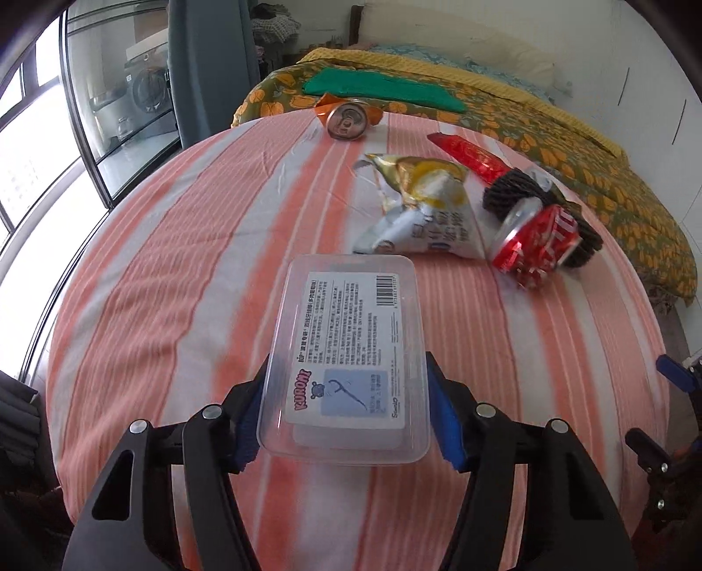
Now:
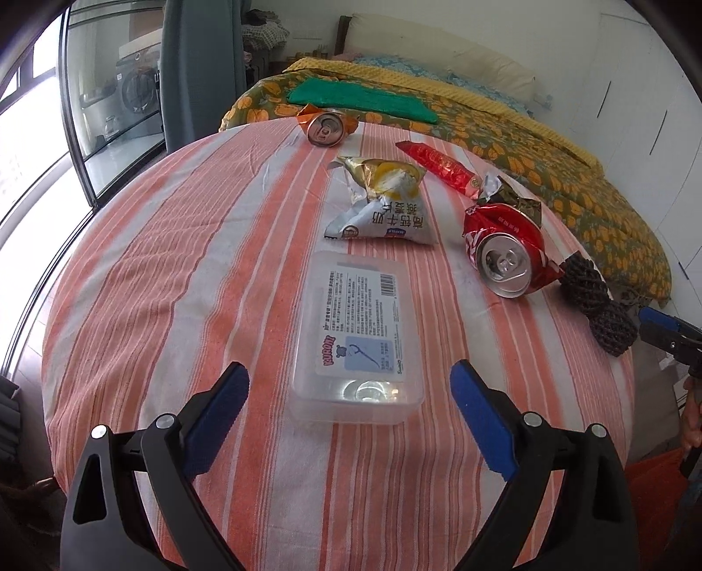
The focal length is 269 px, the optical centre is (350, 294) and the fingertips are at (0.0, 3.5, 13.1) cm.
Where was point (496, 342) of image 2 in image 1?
[547, 376]
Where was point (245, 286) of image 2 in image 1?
[259, 322]
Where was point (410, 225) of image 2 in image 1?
[455, 238]
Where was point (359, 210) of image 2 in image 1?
[394, 220]
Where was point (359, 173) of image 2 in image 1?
[393, 174]
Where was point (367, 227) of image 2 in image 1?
[406, 242]
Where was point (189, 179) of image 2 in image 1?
[195, 184]
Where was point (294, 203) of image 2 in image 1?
[315, 211]
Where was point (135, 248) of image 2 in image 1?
[134, 270]
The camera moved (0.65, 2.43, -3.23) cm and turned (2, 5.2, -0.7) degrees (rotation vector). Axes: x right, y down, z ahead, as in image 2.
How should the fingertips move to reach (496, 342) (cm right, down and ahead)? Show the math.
In image 1: (547, 376)
Lens distortion: too large to triangulate
Estimated depth ≈ 17.0 cm
Right of the camera ≈ 10.5 cm
Down from the camera ≈ 3.5 cm
From the fingertips = (right, down, depth) − fingertips = (10.5, 3.5, 17.0) − (0.0, 3.5, 13.1) = (10.5, 0.0, 3.9) cm
Is that point where the fingertips would close? no
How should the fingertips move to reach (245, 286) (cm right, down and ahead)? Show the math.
In image 1: (259, 322)
Lens distortion: small
Corrected for the turn = (259, 322) rotated by (-2, -5.2, 0.7) degrees = (230, 331)
Shift in y = 331 − 286 = 45 px
Pixels from centre = 331 − 294 = 37 px
Depth = (focal length × move down − pixels from centre × move ahead) ÷ shift = (269 × 2.43 − 37 × (-3.23)) ÷ 45 = (653.67 − (-119.51)) ÷ 45 = 773.18 ÷ 45 = 17.2 cm
Right of the camera ≈ -7.1 cm
Down from the camera ≈ -0.5 cm
From the fingertips = (right, down, depth) − fingertips = (-7.1, -0.5, 17.2) − (0.0, 3.5, 13.1) = (-7.1, -4.0, 4.1) cm
Is that point where the fingertips would close? no
